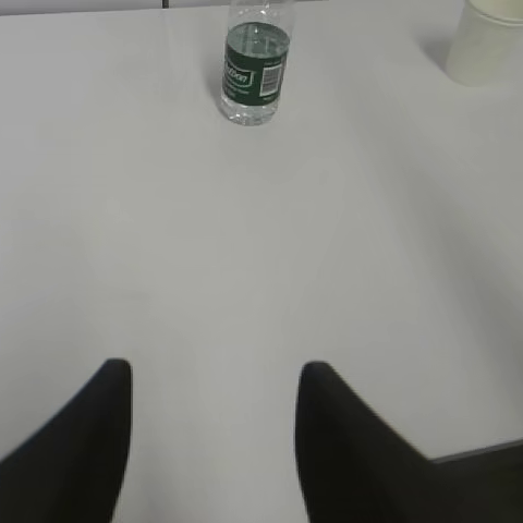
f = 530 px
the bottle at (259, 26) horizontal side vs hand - right
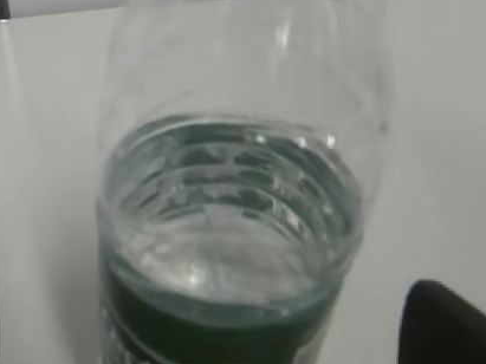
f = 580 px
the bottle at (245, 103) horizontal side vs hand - right
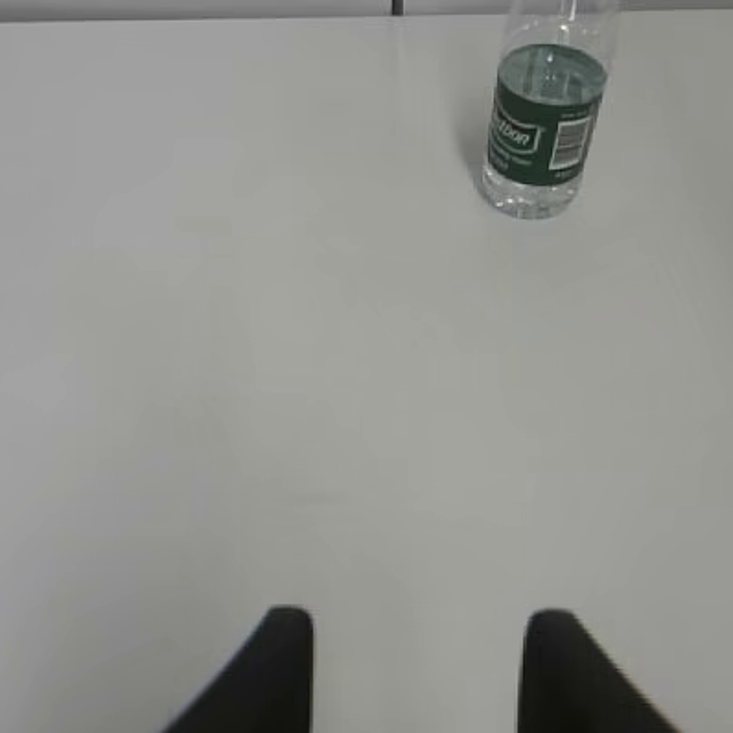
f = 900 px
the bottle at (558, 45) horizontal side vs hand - right
